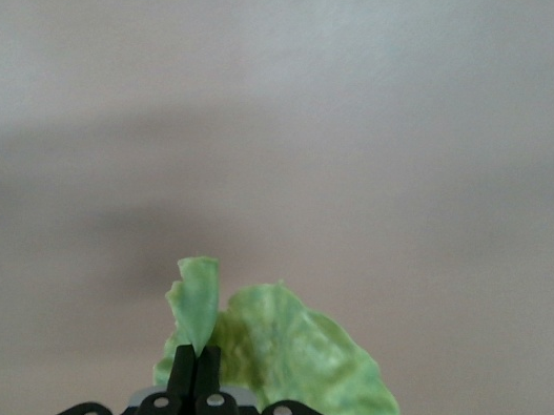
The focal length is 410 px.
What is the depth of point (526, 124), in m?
0.41
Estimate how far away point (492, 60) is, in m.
0.39
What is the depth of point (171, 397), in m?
0.12
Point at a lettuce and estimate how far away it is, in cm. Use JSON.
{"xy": [284, 351], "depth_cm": 15.7}
